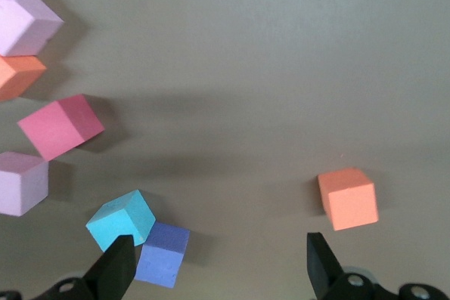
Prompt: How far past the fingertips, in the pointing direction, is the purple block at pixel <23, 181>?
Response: 8.7 inches or so.

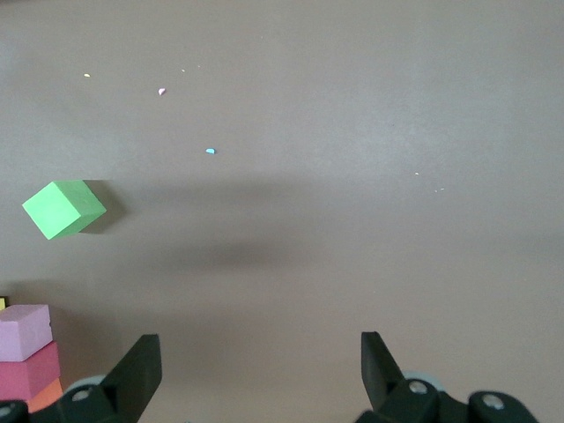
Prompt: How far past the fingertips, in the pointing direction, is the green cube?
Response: 11.5 inches or so.

